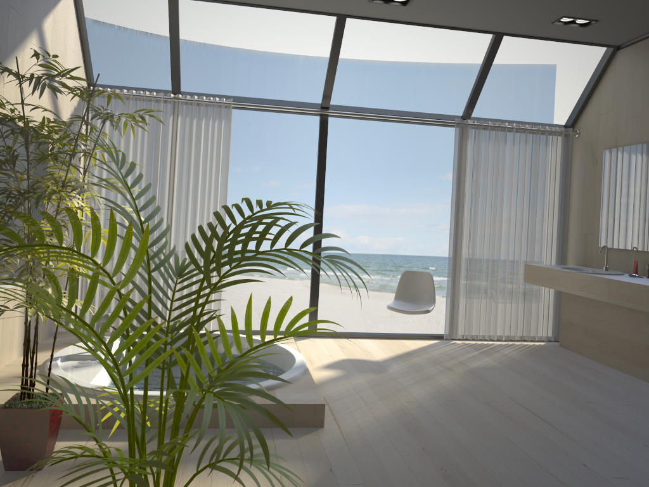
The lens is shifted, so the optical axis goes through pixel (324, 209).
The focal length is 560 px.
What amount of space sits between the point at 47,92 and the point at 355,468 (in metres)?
3.09

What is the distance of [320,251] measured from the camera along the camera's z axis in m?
1.52

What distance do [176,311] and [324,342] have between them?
1321mm

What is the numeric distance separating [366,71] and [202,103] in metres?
11.4

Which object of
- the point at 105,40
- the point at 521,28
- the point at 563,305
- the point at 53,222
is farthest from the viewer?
the point at 105,40

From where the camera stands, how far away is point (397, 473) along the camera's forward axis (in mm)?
2478

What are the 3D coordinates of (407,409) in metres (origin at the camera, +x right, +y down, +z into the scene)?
(0.49, 1.18, 3.32)

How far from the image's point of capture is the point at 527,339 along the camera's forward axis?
5391 mm

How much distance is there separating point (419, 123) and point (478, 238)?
1228 millimetres

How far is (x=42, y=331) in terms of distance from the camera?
3.99 m

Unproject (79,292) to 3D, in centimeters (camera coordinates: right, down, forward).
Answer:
(-207, 69, 473)

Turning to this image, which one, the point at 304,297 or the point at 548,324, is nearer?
the point at 548,324

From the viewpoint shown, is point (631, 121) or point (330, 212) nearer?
point (631, 121)

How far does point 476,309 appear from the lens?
210 inches

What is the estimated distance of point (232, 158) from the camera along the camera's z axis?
49.7ft

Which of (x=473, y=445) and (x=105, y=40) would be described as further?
(x=105, y=40)

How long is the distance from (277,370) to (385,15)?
2871mm

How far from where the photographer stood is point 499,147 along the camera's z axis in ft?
17.5

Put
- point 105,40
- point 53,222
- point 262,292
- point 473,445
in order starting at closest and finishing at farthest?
point 53,222 < point 473,445 < point 105,40 < point 262,292

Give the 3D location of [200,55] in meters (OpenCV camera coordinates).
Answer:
(-3.28, -4.08, 14.85)

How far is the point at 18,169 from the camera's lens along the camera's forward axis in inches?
138

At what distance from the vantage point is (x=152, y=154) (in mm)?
4863

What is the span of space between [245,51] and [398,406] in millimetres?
13296
